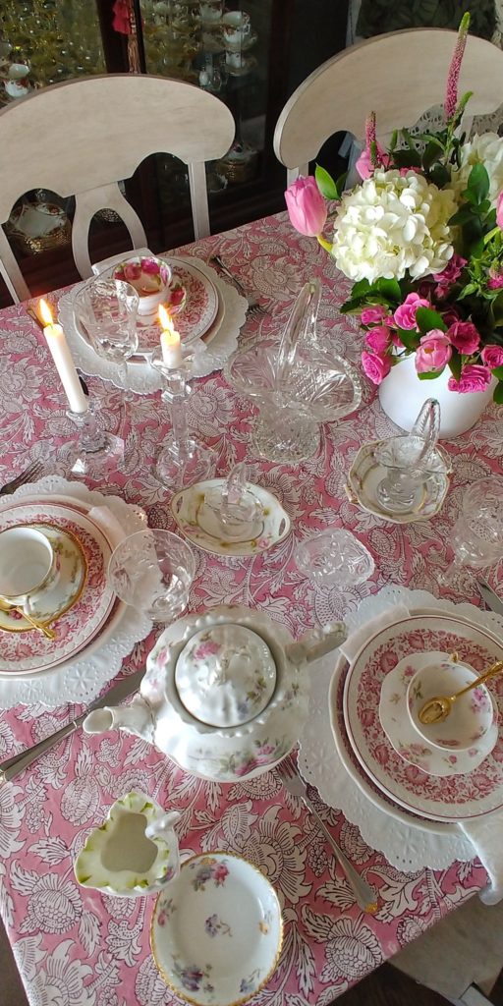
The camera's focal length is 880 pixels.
is the pink transferware plate at 184,317 over 20 inches wide
Yes or no? No
What's the actual width across the white lace doily at 145,371? Report lengths in inches. 11.0 inches
Longest side of the glass candlestick holder at 179,442 — how long? Report lengths in inches. 8.2 inches
Width across the floral dessert plate at 409,731, please. Report lengths in inches. 6.0 inches
So which is larger, the porcelain teapot at 222,693 or else the silver fork at 345,866? The porcelain teapot
The glass candlestick holder at 179,442 is how far from the white lace doily at 145,371? Report lengths in inches. 6.5 inches
